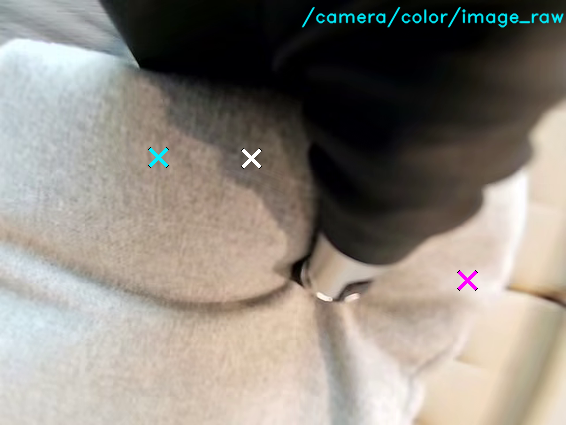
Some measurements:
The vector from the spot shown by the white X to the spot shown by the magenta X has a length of 3.7 inches.
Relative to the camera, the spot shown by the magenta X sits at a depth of 4.2 inches.
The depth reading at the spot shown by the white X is 3.6 inches.
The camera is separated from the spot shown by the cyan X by 3.4 inches.
